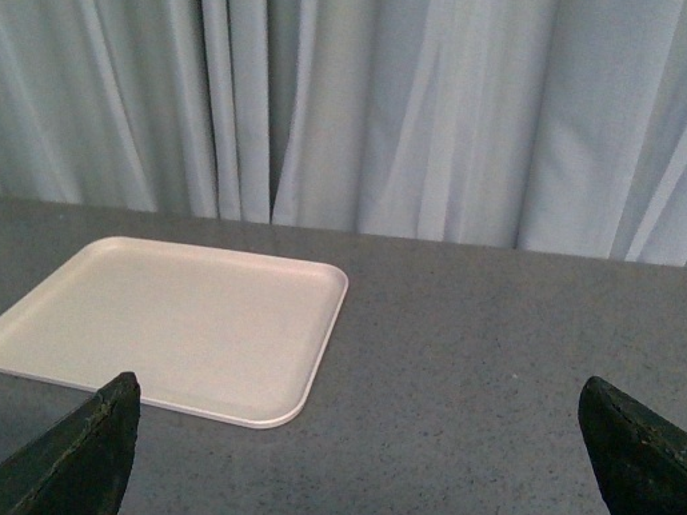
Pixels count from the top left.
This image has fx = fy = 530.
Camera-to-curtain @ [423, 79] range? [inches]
The depth is 21 inches.
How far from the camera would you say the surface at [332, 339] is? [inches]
It's about 19 inches away.
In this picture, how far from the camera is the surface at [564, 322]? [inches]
Looks like 20 inches.
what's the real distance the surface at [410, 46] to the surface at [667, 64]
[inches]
Estimated: 9 inches.
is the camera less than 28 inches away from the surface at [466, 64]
yes
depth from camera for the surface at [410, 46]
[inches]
It's about 20 inches away.
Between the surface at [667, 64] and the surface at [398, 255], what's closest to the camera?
the surface at [667, 64]
